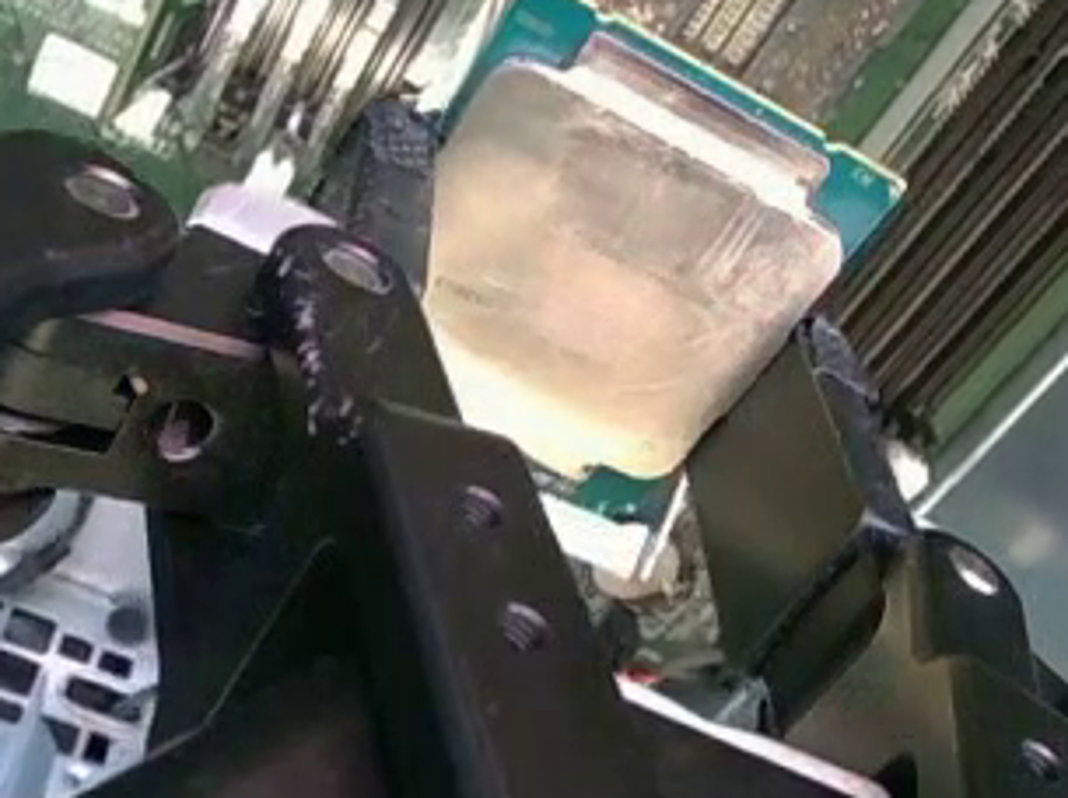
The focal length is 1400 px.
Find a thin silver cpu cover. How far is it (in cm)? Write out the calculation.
Location: (632, 243)
Opposite edges: (440, 182), (769, 353)
Apparent size = √((769 − 440)² + (353 − 182)²) = 371 px
Real size ≈ 4.0 cm
Depth = focal length × real size ÷ apparent size = 1400 × 4.0 ÷ 371 = 15.1 cm
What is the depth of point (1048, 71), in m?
0.239
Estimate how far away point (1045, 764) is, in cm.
9.4
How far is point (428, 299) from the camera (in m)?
0.146
